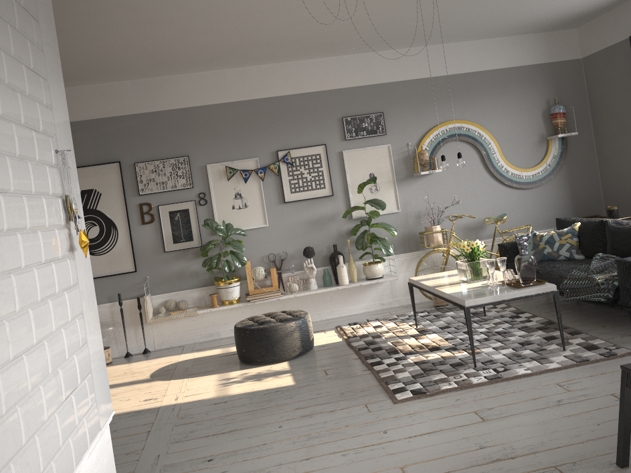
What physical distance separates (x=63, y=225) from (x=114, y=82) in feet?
15.2

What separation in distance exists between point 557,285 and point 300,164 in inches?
119

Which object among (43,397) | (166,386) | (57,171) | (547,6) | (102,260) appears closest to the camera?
(43,397)

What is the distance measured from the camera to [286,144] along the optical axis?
676 cm

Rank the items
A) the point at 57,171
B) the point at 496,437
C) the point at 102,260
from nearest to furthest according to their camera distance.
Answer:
the point at 57,171 < the point at 496,437 < the point at 102,260

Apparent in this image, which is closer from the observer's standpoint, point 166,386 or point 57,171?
point 57,171

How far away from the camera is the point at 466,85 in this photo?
700cm

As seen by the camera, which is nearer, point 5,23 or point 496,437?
point 5,23

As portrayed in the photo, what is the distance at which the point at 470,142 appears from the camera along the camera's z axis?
7004 millimetres

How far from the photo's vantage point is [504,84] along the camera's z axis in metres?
7.06

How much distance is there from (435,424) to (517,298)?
1.29m

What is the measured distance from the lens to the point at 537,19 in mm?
6394

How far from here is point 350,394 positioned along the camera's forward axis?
13.9 ft

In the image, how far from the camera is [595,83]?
23.0ft

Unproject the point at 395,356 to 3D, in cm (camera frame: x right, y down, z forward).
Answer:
(65, 97, 490)

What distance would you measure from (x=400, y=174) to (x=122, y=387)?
12.3 ft

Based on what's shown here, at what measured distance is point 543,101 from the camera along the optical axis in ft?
23.4

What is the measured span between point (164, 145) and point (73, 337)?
4.61 m

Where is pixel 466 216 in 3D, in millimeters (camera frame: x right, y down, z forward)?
(1805, -242, 7074)

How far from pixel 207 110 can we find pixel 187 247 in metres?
1.55

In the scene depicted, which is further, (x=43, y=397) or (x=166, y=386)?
(x=166, y=386)

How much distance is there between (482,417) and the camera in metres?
3.50

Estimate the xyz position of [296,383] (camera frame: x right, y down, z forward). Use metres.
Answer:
(-0.14, 1.13, 4.67)
